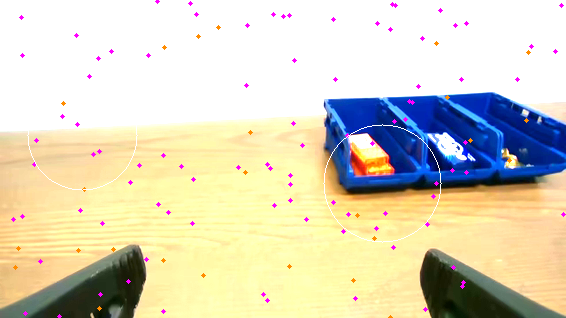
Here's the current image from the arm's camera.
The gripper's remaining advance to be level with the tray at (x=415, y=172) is 260 millimeters.
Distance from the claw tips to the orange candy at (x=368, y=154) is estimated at 330 millimeters.
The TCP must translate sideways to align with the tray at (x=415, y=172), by 162 millimeters right.
